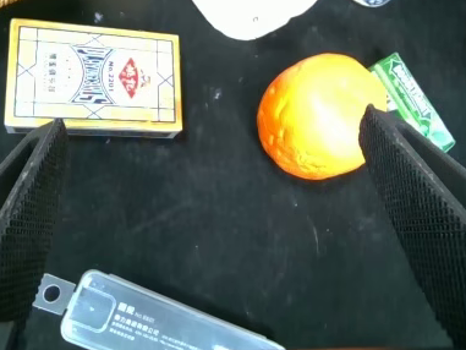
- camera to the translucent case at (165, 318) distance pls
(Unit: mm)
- around 206 mm
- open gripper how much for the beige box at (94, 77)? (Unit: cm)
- around 6.2 cm
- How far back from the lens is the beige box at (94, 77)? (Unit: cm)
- around 22.1 cm
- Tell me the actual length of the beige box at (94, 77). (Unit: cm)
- around 9.5 cm
